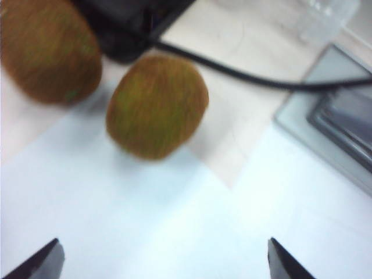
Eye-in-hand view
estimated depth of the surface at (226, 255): 7.2in
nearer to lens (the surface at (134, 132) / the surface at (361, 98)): The surface at (134, 132)
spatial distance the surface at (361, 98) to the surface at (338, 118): 0.8in
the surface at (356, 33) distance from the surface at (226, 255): 8.3in
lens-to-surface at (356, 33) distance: 8.9in
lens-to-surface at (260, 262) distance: 7.3in
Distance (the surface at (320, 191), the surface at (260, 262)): 2.7in
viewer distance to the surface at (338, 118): 7.2in
